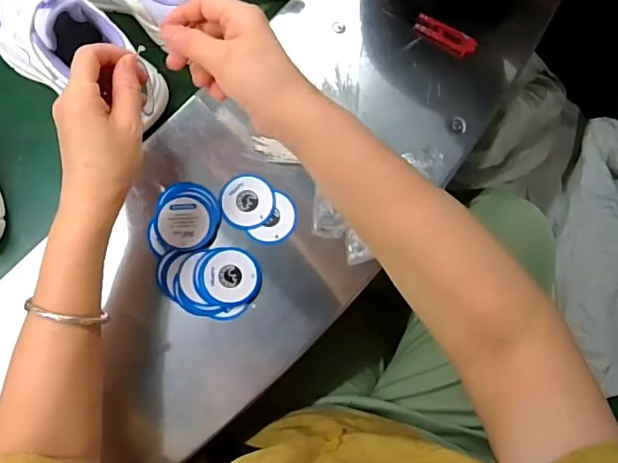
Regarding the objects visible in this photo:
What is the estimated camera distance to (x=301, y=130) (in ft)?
1.141

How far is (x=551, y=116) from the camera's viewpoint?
1118 mm

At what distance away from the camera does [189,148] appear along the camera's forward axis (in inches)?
19.46

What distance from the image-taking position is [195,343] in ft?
1.502

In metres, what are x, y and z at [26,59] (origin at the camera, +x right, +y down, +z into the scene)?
(-0.274, -0.166, 0.459)

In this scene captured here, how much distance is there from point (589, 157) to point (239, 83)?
1025mm

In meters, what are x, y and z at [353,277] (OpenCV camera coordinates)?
(0.041, 0.042, 0.484)

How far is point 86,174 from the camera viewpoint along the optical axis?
13.06 inches

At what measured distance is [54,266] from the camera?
0.343 m

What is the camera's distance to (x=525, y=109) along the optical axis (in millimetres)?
1056

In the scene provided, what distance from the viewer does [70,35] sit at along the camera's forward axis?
430mm

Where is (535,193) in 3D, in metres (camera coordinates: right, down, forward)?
(0.517, -0.056, 1.152)

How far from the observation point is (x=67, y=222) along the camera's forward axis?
13.42 inches
